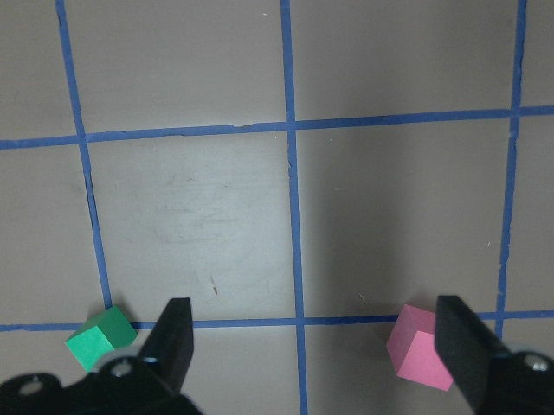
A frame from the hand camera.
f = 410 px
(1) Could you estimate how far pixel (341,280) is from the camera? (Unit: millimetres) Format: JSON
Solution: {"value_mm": 482}
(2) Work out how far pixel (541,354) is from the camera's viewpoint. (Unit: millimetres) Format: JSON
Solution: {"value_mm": 101}
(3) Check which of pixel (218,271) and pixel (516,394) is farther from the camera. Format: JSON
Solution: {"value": "pixel (218,271)"}
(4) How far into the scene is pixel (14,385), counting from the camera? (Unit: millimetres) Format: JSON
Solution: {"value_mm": 91}
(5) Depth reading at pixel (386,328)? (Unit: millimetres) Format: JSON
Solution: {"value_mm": 492}
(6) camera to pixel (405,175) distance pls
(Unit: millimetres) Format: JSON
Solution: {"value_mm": 450}
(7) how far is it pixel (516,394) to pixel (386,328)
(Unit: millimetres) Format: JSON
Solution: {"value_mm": 426}
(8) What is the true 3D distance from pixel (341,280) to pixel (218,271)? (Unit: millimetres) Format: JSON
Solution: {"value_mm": 147}
